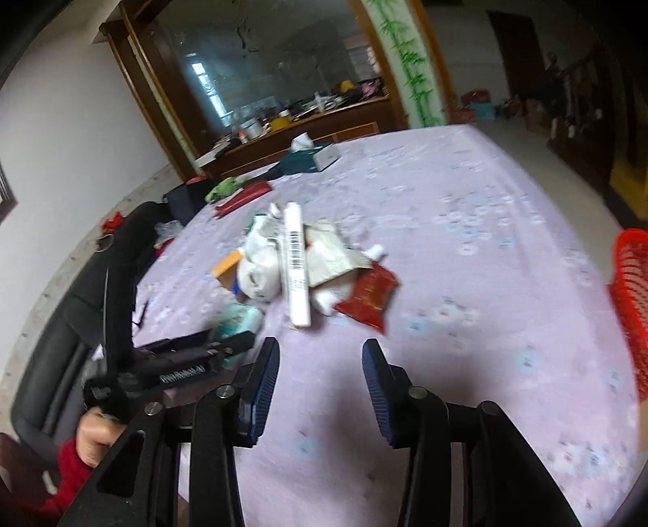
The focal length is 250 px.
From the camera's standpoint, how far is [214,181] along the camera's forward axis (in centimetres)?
140.8

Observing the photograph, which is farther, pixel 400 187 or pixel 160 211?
pixel 160 211

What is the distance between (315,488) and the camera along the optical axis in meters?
0.130

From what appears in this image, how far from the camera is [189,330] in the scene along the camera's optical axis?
32.0cm

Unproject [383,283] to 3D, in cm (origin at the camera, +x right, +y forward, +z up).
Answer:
(5.8, 21.9, -0.3)

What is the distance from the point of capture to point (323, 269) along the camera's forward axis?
21.1 cm

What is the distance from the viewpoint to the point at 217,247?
1.591 feet

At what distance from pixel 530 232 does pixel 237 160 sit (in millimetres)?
1399

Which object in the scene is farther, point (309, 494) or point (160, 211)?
point (160, 211)

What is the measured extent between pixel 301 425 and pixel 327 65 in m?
4.070

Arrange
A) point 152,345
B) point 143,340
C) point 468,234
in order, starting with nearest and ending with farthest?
1. point 152,345
2. point 468,234
3. point 143,340

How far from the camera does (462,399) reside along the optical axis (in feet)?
0.464

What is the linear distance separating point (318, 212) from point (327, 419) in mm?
334

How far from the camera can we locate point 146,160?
1.349 meters

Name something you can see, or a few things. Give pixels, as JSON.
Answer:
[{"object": "large glass pane", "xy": [284, 76]}, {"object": "red mesh plastic basket", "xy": [631, 300]}]

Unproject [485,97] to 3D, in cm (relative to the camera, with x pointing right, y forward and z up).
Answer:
(258.7, 241.0, 284.7)

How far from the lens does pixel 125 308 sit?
14.1 centimetres
